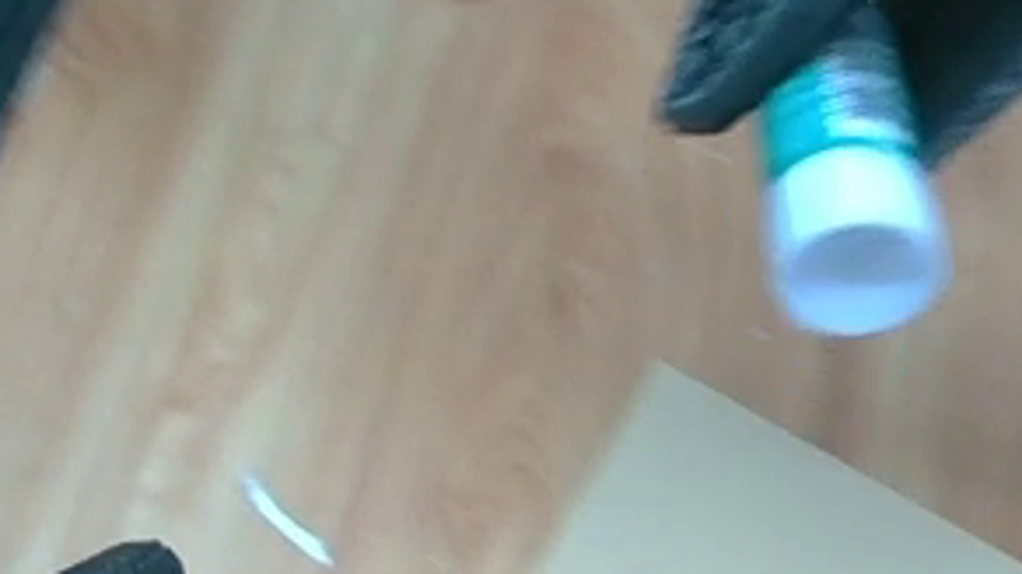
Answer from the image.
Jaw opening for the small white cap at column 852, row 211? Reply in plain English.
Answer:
The breadth of the small white cap at column 852, row 211 is about 19 millimetres.
